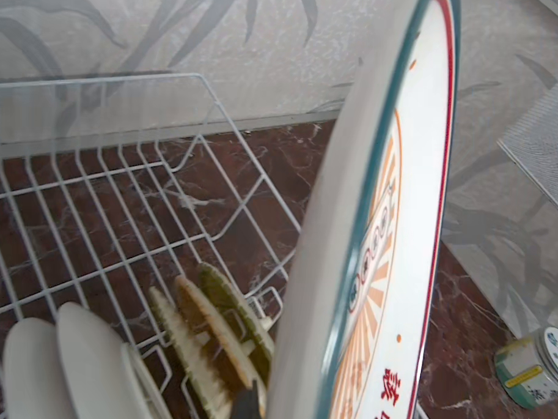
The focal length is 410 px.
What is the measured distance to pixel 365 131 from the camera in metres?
0.072

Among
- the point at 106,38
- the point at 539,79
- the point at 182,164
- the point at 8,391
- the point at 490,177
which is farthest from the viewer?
the point at 490,177

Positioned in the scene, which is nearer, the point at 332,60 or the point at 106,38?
the point at 106,38

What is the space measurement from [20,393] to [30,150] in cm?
36.2

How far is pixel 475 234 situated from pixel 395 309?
66.4 centimetres

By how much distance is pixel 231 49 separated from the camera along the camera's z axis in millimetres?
589

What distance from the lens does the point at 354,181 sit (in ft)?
0.228

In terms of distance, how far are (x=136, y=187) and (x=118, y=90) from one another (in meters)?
0.123

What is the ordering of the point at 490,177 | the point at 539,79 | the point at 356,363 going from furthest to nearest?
the point at 490,177
the point at 539,79
the point at 356,363

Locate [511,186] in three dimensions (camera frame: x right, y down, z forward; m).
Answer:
(0.411, -0.040, 0.733)

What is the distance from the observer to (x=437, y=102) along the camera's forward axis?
0.603 ft

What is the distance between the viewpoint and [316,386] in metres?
0.065

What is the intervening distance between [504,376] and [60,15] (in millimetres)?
723

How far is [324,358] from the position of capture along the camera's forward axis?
65mm

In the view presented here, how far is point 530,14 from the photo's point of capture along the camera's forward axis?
2.152ft

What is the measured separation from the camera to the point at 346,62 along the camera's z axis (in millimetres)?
781

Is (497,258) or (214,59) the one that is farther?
(497,258)

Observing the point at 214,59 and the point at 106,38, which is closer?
the point at 106,38

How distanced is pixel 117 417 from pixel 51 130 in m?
0.400

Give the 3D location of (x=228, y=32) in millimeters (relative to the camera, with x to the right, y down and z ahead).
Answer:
(-70, -232, 558)

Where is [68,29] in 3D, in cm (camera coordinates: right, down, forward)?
(-22.8, -18.2, 43.1)

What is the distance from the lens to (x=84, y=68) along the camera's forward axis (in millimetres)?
478

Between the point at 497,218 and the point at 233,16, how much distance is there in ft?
1.876
